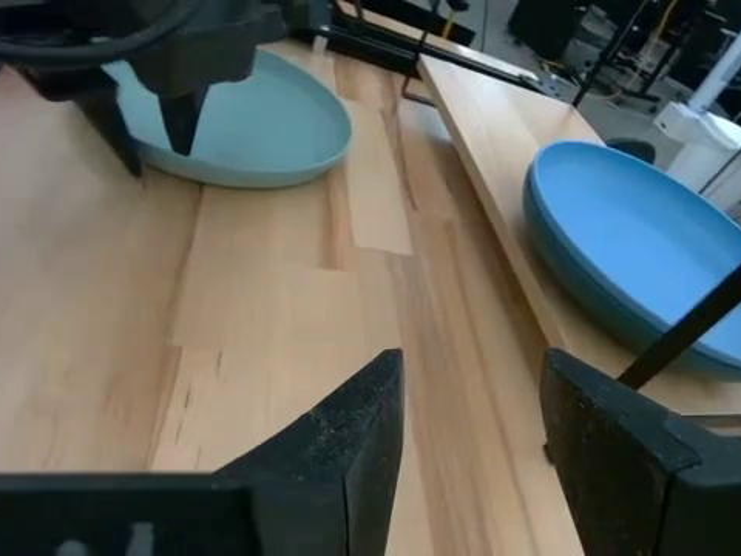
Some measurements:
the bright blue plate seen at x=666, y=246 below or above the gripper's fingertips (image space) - Above
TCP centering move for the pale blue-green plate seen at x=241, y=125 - Left by 150 mm / up by 34 mm
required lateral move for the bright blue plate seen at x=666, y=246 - Right
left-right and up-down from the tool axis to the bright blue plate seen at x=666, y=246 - Right by 162 mm / down by 49 mm
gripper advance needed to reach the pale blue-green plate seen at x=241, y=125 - 286 mm
